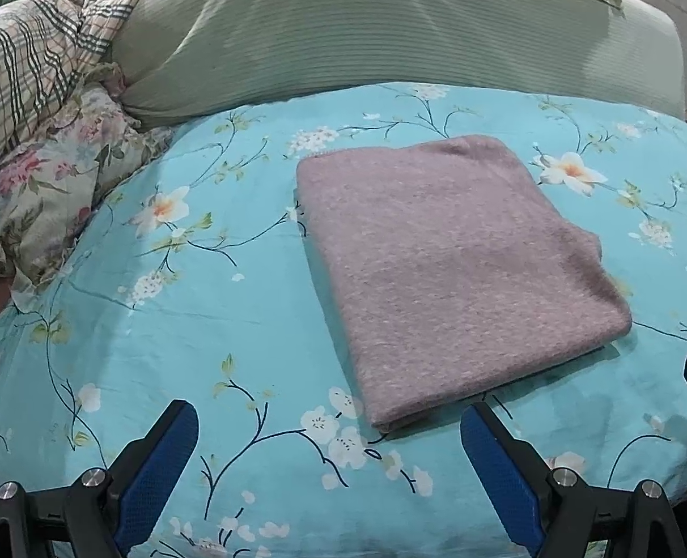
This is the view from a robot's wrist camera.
- The green striped pillow located at (393, 22) is how far from the camera? Give it in metres. Digits only.
= 0.50
- Estimate the distance between the camera and point (346, 118). Give it in metres. Digits only.
= 0.53
- Along the optical axis, what's the offset from point (172, 437) to point (380, 287)? Give it in metres. Digits only.
= 0.16
- The mauve garment located at (455, 277) vs point (357, 21): is the first one farther from the camera?
= no
- Give me the depth of point (559, 119). Give it in metres. Digits only.
= 0.48
- What distance is point (161, 522) from the camera at? Give it in metres. Digits only.
= 0.17
- What's the z-distance of point (401, 449) from the camera? Give it in metres. Digits only.
= 0.20
- how far away is the green striped pillow located at (393, 22) from point (346, 118)
Give it in metres. Digits only.
= 0.22
